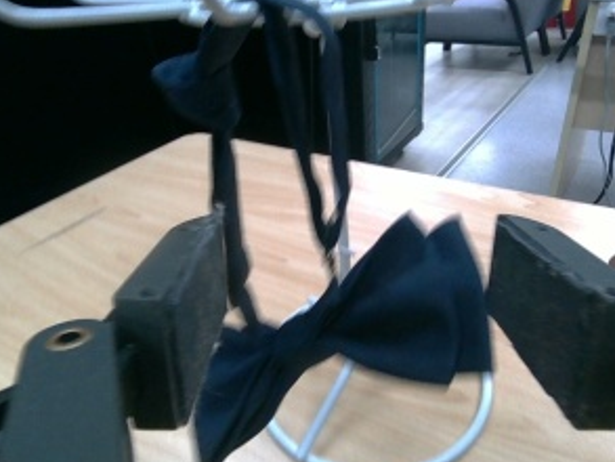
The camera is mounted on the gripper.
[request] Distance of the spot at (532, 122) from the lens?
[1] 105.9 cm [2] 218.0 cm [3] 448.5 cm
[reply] 2
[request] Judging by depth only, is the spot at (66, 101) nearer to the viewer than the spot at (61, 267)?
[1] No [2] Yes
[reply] 1
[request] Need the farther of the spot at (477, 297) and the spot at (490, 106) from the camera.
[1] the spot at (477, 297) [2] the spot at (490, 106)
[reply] 2
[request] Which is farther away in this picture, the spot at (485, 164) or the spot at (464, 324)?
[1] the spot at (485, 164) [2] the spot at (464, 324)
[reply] 1
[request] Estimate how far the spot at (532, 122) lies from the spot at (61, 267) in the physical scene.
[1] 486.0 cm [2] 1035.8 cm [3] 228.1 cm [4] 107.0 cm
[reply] 3
